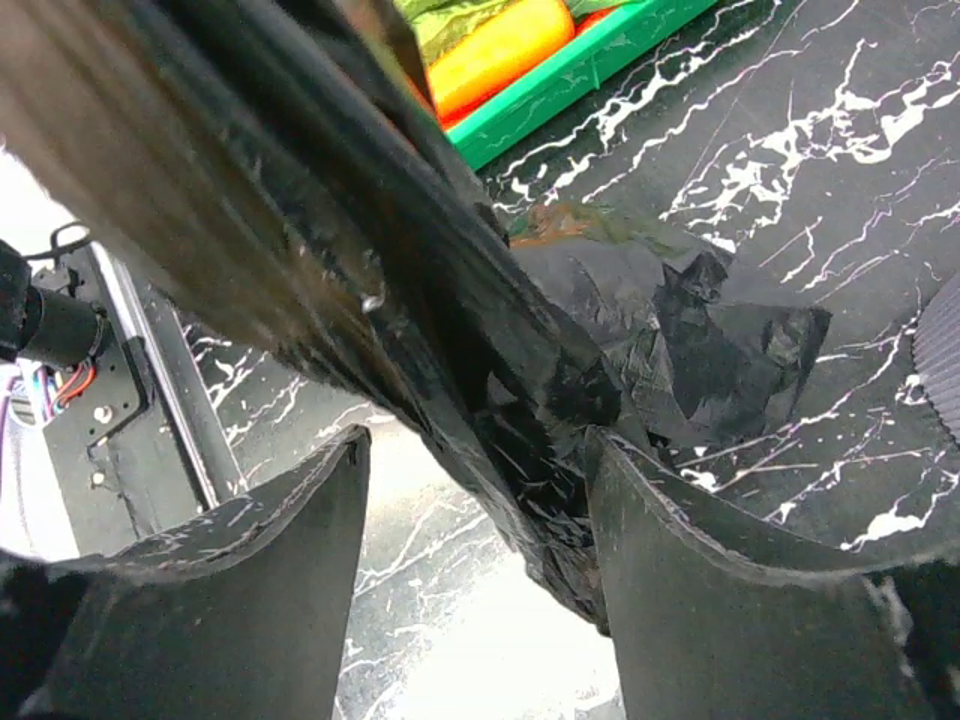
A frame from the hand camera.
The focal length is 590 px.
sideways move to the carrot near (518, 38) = Right: 24 millimetres
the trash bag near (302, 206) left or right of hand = Left
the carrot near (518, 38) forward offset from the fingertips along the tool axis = 329 millimetres
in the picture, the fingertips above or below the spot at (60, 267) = Below
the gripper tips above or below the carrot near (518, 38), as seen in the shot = Below
